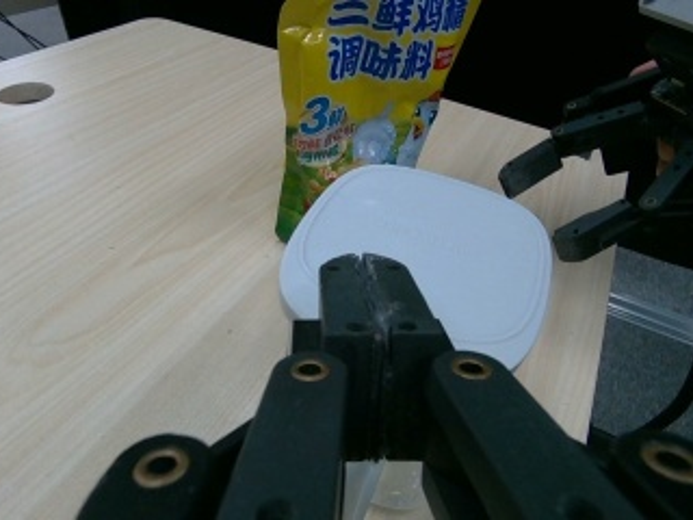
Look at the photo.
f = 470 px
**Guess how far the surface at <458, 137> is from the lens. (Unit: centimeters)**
Approx. 43.5 centimeters.

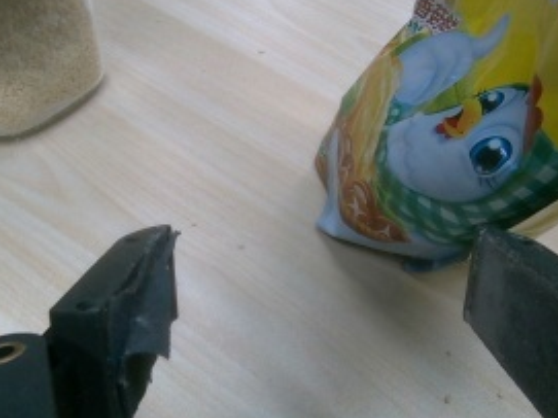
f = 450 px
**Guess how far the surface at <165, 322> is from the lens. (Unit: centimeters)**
Approx. 9.3 centimeters.

